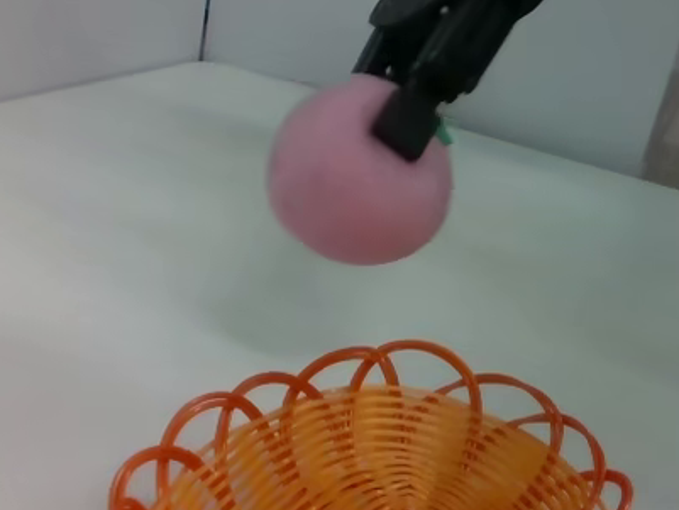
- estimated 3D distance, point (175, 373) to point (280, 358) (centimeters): 4.4
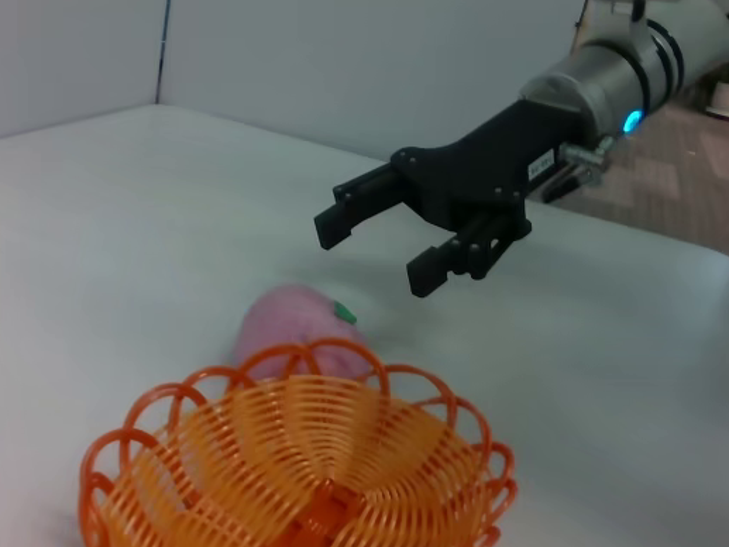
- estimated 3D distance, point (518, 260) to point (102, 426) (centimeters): 36.2
